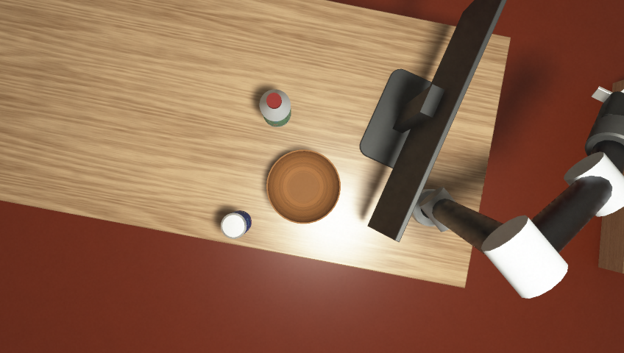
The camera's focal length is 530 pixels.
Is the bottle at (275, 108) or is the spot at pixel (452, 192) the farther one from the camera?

The spot at pixel (452, 192).

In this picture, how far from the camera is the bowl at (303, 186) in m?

Approximately 1.217 m.

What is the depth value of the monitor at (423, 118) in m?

Approximately 0.984 m.

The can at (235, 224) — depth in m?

Approximately 1.081 m.

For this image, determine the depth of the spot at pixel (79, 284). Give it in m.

Approximately 1.928 m.

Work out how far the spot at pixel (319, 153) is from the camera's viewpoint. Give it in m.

Approximately 1.166 m.

